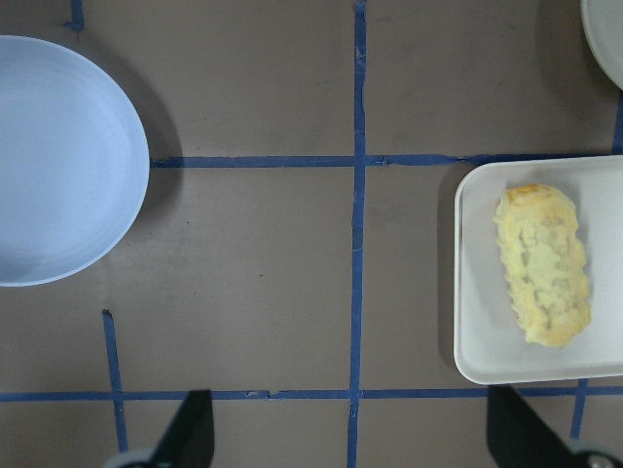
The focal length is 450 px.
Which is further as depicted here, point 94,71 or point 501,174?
point 501,174

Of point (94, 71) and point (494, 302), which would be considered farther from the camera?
point (494, 302)

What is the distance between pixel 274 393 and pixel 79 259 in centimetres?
23.2

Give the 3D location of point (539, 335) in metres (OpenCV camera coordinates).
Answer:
(0.207, 0.093, 0.415)

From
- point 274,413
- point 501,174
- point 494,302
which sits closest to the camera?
point 501,174

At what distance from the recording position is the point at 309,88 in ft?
1.319

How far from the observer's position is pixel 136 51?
395 mm

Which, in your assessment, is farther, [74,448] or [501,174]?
[74,448]

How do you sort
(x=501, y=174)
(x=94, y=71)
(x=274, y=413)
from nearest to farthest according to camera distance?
(x=94, y=71), (x=501, y=174), (x=274, y=413)

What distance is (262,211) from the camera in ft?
1.401

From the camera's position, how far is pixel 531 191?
39.1cm

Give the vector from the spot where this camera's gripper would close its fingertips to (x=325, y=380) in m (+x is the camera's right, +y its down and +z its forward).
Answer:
(0.001, 0.094, 0.308)

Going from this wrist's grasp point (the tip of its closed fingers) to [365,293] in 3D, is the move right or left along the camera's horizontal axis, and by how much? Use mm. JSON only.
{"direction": "right", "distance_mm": 39}

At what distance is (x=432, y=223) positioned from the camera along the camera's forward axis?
1.413 feet

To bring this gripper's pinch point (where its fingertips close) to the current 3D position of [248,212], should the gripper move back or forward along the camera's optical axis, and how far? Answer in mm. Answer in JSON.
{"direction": "forward", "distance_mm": 267}

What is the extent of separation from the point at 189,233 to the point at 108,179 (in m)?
0.087

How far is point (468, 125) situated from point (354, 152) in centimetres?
10.5

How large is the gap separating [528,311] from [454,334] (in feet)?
0.244

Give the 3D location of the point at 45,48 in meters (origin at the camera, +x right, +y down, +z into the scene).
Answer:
(-0.221, -0.153, 0.370)

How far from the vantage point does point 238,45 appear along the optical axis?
39.4cm

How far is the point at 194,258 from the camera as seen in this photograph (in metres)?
0.437

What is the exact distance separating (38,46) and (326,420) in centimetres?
43.9

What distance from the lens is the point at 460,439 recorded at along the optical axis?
484 millimetres

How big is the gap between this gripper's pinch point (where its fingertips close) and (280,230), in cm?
28.1

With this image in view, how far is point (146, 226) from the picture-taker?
0.430 metres

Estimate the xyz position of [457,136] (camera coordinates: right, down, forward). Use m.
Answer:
(0.130, -0.089, 0.412)

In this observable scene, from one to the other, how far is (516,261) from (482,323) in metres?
0.085
